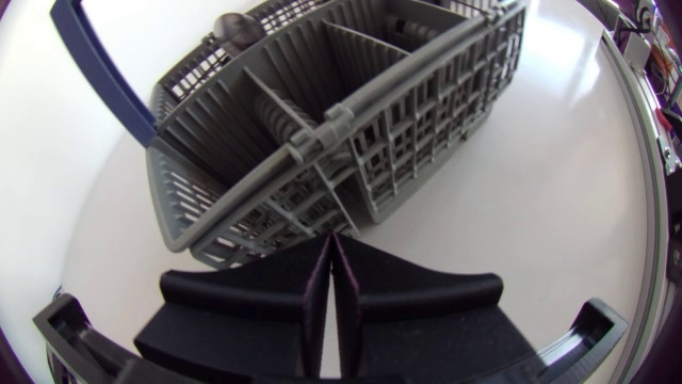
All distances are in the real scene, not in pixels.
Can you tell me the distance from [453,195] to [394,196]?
4.7 centimetres

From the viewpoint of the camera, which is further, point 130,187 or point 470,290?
point 130,187

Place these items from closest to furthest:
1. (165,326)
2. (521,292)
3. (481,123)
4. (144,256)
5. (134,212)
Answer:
1. (165,326)
2. (521,292)
3. (481,123)
4. (144,256)
5. (134,212)

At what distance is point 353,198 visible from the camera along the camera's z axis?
0.597 ft

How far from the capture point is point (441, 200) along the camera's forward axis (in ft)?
0.527

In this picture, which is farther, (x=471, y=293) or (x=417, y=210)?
(x=417, y=210)

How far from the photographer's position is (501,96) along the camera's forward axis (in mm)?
186

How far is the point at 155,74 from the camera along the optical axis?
43.8 centimetres

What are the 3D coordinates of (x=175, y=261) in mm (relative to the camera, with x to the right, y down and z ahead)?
(-160, 90, 199)

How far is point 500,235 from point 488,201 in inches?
1.07

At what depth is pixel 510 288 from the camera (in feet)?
0.377

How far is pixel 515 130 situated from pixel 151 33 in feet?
2.280

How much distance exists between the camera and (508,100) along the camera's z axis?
0.594ft

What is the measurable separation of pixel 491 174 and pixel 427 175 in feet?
0.177

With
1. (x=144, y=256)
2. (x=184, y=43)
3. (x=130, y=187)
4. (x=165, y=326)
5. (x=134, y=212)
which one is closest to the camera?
(x=165, y=326)

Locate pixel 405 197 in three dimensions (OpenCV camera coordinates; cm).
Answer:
(5.3, 1.7, 16.5)

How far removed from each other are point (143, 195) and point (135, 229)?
0.171 feet

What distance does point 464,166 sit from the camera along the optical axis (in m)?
0.167

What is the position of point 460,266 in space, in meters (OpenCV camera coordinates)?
(0.086, 0.061, 0.135)

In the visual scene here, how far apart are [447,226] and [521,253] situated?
0.205 ft

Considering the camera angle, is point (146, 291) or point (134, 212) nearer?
point (146, 291)

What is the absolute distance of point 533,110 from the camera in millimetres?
168

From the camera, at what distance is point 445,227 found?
0.151m
